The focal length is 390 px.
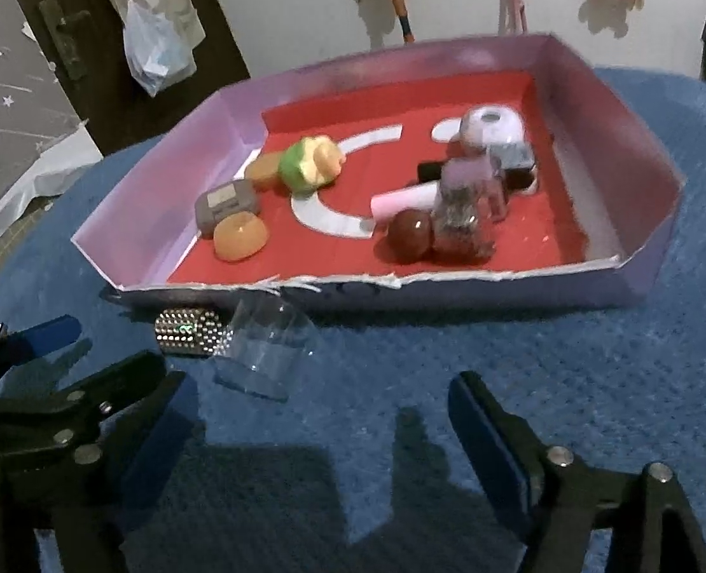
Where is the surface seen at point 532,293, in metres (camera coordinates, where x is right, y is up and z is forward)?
(0.074, -0.003, 0.149)

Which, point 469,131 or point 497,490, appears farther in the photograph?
point 469,131

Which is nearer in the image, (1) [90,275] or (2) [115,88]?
(1) [90,275]

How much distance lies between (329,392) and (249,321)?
0.156 feet

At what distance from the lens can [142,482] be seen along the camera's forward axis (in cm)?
7.0

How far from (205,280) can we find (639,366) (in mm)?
247

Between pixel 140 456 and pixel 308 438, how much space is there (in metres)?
0.093

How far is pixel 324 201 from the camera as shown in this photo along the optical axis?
0.886ft

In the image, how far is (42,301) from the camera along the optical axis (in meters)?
0.301

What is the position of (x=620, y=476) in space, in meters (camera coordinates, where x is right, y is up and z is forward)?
(0.064, -0.045, 0.068)

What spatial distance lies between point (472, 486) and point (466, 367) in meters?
0.052

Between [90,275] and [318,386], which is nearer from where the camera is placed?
[318,386]

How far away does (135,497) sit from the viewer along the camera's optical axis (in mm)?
65

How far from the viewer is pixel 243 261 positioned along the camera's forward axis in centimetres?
24.4

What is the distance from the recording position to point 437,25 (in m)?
1.094

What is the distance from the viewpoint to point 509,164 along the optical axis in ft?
0.672

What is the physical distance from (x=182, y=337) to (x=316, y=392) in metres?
0.078

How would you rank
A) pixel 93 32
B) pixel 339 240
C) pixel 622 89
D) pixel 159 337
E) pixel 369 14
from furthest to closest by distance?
pixel 369 14
pixel 93 32
pixel 622 89
pixel 339 240
pixel 159 337

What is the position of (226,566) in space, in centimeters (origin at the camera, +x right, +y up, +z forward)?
(-4.8, -11.4, 12.1)

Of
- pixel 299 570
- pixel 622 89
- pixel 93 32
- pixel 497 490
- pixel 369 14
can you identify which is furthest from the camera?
pixel 369 14

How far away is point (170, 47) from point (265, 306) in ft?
3.522

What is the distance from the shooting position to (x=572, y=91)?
21.9cm

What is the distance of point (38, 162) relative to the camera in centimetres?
60.6
